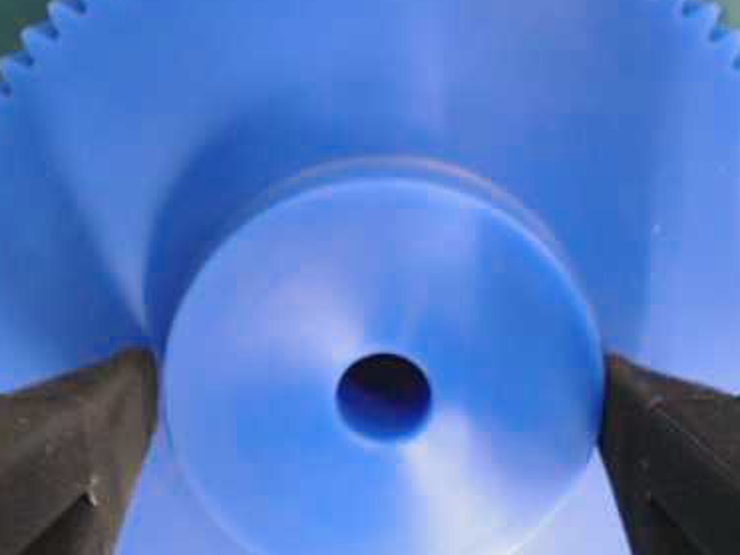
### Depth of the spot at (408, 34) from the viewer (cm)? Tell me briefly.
The distance between the lens and the spot at (408, 34) is 15.1 cm.

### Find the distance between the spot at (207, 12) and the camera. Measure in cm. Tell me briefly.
The camera is separated from the spot at (207, 12) by 15.1 cm.

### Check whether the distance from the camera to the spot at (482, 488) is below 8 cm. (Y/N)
N

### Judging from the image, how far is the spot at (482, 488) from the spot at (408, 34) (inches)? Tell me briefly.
From the spot at (482, 488) to the spot at (408, 34) it is 2.2 in.

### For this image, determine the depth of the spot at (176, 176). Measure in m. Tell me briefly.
The spot at (176, 176) lies at roughly 0.154 m from the camera.

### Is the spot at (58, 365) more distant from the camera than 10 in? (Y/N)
N

